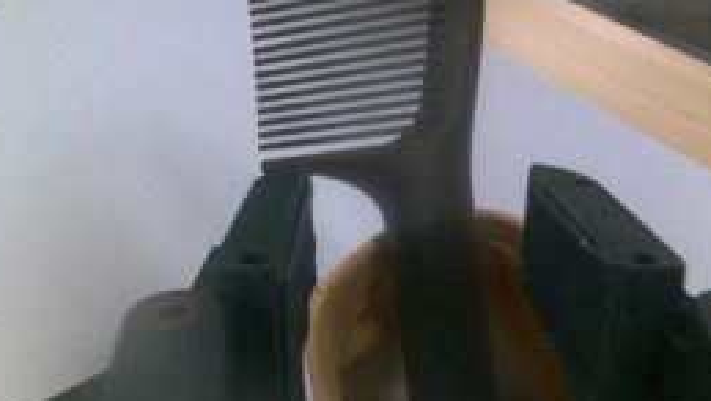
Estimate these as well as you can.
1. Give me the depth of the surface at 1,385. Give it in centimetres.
Roughly 19.4cm
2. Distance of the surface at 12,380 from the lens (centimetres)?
Roughly 19.4cm
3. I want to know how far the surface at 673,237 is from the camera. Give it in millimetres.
Roughly 217mm
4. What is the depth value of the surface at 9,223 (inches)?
Roughly 9.4in
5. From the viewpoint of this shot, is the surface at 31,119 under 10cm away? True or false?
False
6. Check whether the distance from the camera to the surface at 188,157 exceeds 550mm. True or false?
False
